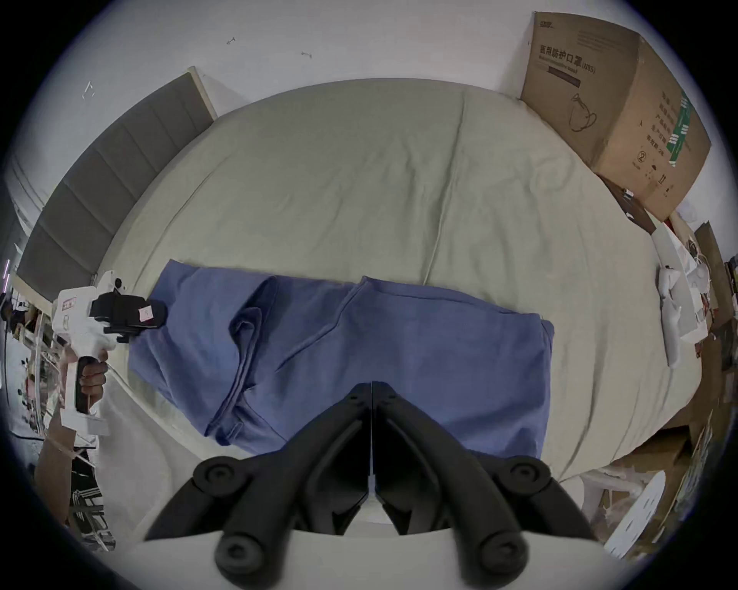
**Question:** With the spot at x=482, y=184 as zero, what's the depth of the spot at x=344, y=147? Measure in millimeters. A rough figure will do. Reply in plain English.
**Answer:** Relative to the camera, the spot at x=344, y=147 is deeper than the spot at x=482, y=184 by 61 millimetres.

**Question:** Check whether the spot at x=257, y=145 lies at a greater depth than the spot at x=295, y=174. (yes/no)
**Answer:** yes

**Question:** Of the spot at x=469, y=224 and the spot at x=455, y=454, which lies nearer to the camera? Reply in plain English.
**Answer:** Comparing the spot at x=469, y=224 and the spot at x=455, y=454, the smaller distance from the camera belongs to the spot at x=455, y=454.

